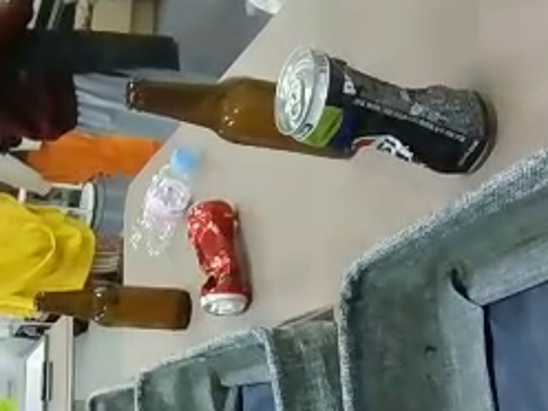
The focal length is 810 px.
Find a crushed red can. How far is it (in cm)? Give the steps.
Position in the image: (226, 294)
Edges: (208, 202), (230, 315)
Span in pixels = √((230 − 208)² + (315 − 202)²) = 115 px
True span ≈ 12.5 cm
Distance from the camera = focal length × true span / span in pixels = 810 × 12.5 / 115 = 88.0 cm
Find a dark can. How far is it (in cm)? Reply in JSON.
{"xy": [334, 107], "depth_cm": 44.7}
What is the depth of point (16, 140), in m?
2.356
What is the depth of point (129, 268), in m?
1.300
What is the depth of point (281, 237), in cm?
77.0
